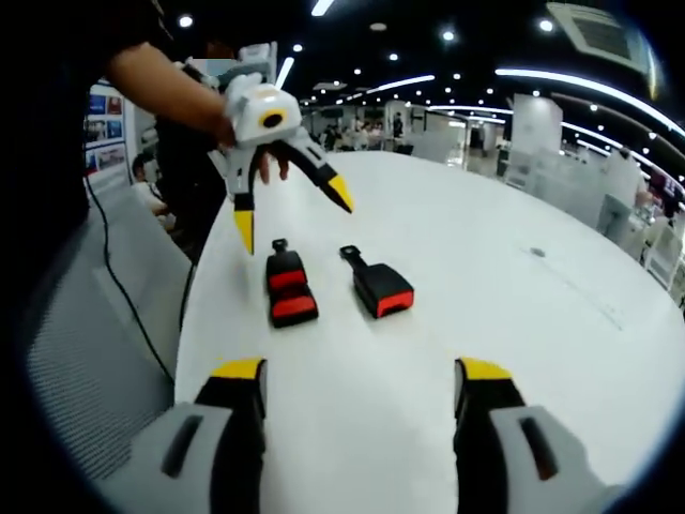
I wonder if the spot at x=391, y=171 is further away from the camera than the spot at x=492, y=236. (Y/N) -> Y
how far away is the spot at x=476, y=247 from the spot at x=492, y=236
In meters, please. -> 0.087
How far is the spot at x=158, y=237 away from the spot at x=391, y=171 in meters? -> 0.880
